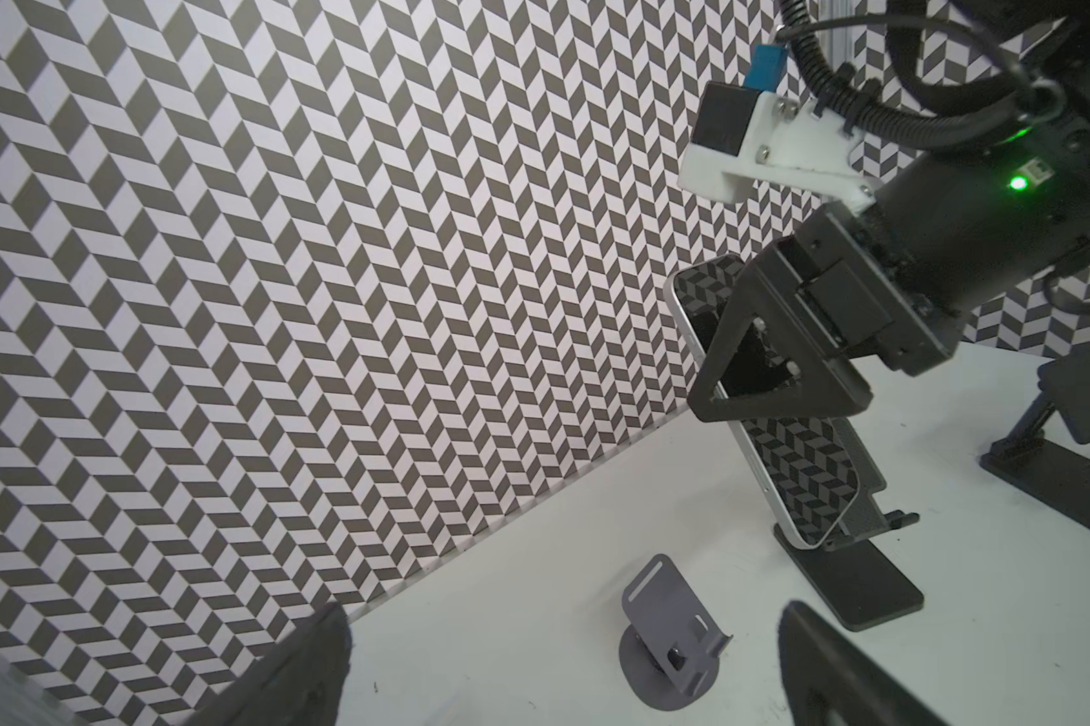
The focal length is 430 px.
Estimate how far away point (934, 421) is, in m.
0.51
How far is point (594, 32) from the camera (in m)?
0.48
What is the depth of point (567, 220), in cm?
53.6
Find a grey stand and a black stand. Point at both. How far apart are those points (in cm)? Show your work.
Grey stand: at (670, 636), depth ≈ 34.1 cm
Black stand: at (854, 589), depth ≈ 37.1 cm
Gap in the image plane ≈ 16.7 cm
Depth gap = 37.1 - 34.1 = 3.0 cm
Distance = sqrt(gap in the image plane^2 + depth gap^2) = sqrt(16.7^2 + 3.0^2) = 17.0 cm
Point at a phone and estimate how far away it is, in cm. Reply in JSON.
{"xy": [800, 469], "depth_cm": 22.4}
